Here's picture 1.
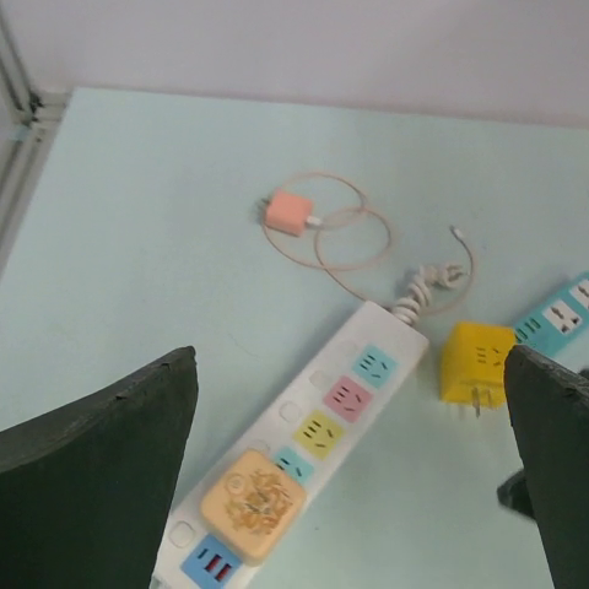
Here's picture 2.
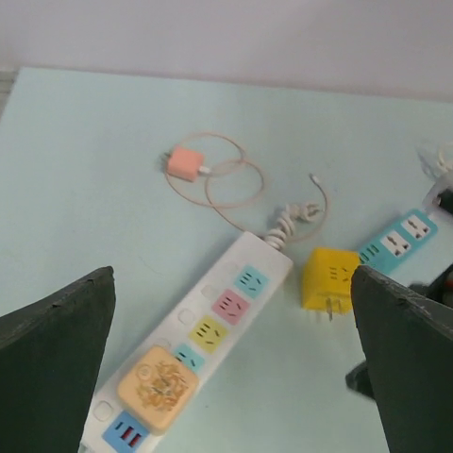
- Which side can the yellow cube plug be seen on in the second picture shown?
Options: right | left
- right
